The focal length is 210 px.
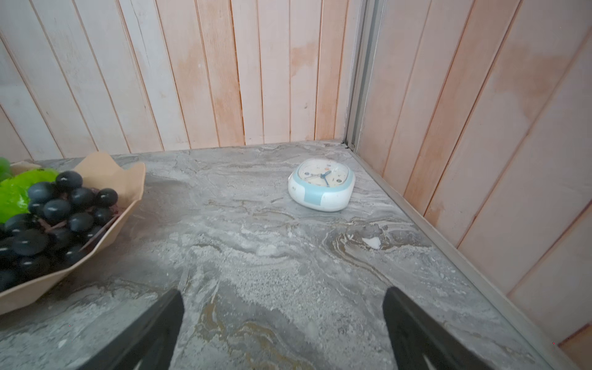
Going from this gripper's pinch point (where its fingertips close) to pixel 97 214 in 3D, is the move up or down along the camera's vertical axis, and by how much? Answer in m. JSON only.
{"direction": "up", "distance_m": 0.020}

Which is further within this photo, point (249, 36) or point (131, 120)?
point (131, 120)

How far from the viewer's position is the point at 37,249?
0.532 ft

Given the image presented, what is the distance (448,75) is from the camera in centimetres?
30.0

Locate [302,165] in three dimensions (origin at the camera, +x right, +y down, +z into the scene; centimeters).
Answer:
(3.2, -2.3, 33.8)

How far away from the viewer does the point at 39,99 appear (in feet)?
1.420

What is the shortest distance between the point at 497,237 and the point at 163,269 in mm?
399

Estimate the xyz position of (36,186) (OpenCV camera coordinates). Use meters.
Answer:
(-0.215, 0.005, 0.181)

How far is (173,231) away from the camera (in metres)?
0.277

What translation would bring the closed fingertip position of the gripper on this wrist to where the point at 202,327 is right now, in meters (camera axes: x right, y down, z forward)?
(-0.068, 0.070, 0.088)

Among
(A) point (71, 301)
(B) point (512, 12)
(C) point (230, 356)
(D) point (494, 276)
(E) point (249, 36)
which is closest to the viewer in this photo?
(C) point (230, 356)

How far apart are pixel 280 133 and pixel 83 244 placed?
0.432 metres

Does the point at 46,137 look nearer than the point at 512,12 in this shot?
No

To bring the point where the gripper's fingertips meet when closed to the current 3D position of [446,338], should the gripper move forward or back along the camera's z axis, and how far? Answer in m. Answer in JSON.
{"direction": "back", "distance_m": 0.030}

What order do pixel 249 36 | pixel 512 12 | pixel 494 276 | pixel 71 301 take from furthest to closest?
pixel 249 36 → pixel 494 276 → pixel 512 12 → pixel 71 301

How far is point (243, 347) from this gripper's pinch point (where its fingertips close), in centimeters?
11.2

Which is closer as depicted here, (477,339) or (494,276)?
(477,339)

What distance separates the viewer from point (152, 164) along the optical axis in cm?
43.2

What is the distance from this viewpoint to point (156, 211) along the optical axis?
310 millimetres

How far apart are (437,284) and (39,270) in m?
0.363

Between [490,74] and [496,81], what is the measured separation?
0.012m

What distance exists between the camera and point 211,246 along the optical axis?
0.837 ft

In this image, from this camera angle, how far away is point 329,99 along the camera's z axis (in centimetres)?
52.3

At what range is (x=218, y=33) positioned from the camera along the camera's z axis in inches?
16.91

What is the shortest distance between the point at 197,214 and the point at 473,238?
1.269ft

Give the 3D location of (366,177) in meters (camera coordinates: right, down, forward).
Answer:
(0.153, -0.006, 0.375)

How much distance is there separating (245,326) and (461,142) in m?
0.348
